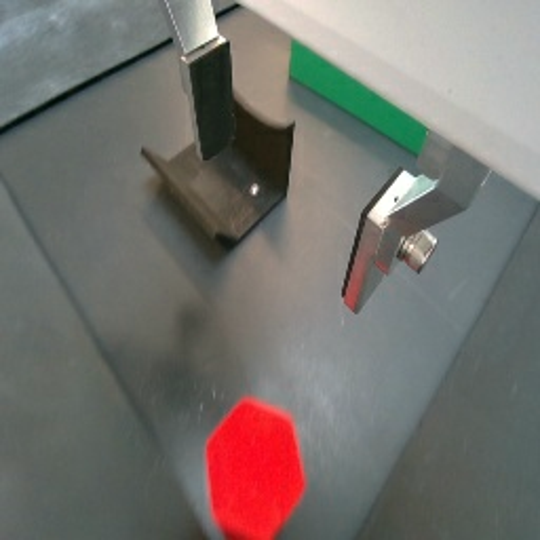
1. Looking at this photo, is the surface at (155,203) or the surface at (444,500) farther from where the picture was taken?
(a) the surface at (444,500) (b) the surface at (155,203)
(b)
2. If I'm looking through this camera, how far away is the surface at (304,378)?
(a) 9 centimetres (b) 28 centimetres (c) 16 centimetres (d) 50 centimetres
(b)
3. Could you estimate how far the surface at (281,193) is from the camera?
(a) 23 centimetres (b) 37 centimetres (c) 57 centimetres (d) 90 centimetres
(b)
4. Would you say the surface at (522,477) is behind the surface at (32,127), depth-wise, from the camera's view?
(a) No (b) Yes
(a)
